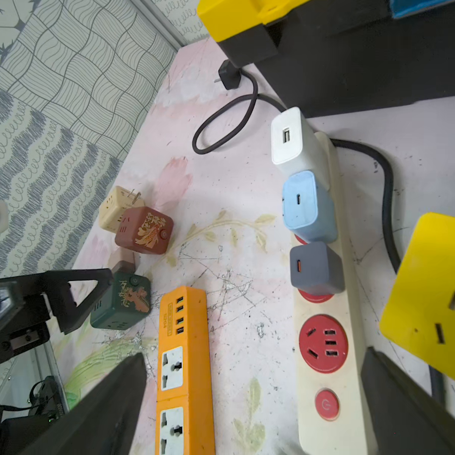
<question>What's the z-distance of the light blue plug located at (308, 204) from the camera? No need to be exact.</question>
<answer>18 cm.</answer>
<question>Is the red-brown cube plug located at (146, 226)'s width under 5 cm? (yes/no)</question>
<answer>No.</answer>
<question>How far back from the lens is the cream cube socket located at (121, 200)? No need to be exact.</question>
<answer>44 cm.</answer>
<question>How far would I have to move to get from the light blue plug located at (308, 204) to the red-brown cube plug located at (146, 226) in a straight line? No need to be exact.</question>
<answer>27 cm.</answer>
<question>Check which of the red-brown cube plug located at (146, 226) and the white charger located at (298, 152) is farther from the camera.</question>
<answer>The red-brown cube plug.</answer>
